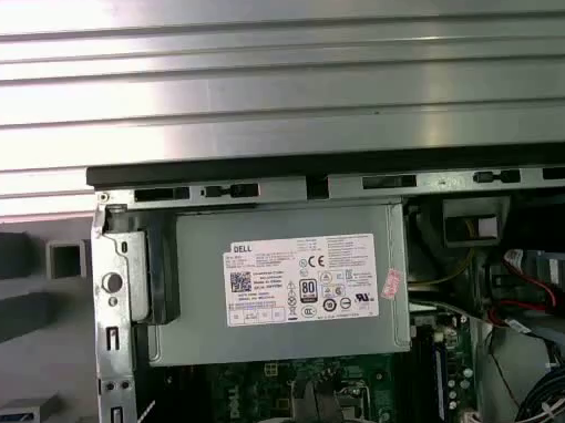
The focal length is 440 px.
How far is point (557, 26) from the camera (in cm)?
39.0
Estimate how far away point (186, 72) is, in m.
0.384
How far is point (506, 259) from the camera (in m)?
0.314
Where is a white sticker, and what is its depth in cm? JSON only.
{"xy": [321, 277], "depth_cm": 22.4}
